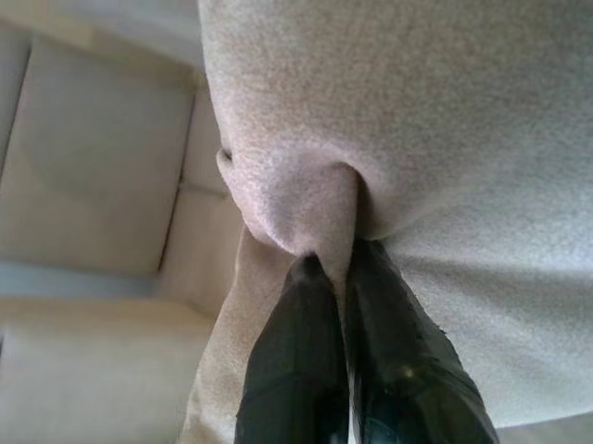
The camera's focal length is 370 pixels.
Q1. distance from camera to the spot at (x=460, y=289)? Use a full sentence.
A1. From the lens, the spot at (x=460, y=289) is about 10.0cm away.

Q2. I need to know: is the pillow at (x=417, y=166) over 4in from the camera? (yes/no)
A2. no

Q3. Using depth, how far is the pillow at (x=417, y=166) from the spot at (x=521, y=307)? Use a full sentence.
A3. From the pillow at (x=417, y=166) to the spot at (x=521, y=307) it is 6.2cm.

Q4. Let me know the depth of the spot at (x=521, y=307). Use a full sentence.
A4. The distance from the camera to the spot at (x=521, y=307) is 10.0cm.

